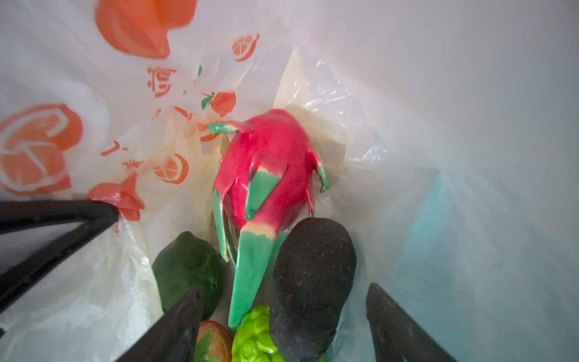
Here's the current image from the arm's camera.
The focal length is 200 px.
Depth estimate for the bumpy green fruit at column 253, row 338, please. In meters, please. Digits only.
0.155
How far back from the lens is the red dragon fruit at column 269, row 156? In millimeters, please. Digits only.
165
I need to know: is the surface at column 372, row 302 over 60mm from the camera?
Yes
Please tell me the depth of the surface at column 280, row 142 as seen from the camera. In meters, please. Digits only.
0.173
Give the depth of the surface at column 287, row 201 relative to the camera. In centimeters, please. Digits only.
17.2
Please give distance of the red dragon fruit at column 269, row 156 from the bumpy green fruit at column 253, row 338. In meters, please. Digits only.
0.133
